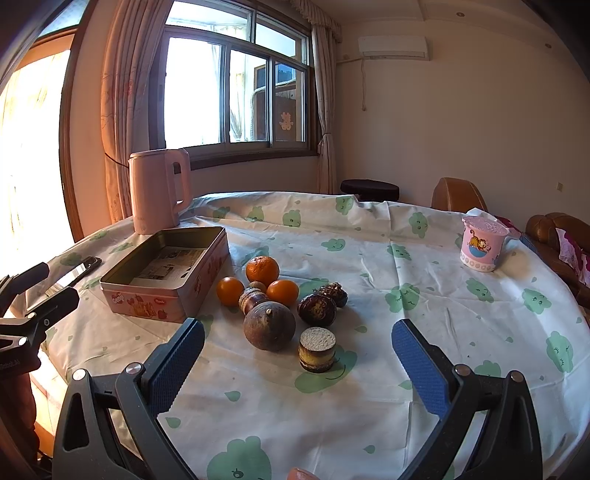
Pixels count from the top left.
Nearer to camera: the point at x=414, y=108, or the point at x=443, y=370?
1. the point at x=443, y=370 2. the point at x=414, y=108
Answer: 1. the point at x=443, y=370
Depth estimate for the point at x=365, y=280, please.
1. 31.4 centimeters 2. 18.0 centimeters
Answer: 1. 31.4 centimeters
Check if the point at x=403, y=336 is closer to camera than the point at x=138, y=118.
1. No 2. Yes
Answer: 2. Yes
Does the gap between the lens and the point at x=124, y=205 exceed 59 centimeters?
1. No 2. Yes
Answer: 2. Yes
